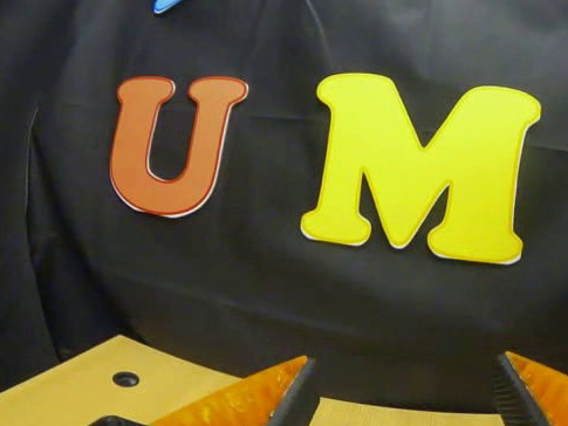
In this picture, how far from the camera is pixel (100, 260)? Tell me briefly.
Maybe 73.6 centimetres.

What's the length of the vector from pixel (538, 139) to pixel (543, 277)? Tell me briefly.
Around 24.0 centimetres, point to point.

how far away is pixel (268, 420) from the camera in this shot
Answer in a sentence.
The camera is 9.4 centimetres from pixel (268, 420).

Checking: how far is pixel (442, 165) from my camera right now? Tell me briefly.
48.7 centimetres from the camera.

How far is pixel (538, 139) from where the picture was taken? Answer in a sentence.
I'd estimate 43.1 centimetres.

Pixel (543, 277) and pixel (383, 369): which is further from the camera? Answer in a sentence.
Pixel (383, 369) is further.

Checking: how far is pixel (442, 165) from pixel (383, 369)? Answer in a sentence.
That's roughly 38.8 centimetres.

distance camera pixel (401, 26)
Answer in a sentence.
It's roughly 49.8 centimetres from the lens.

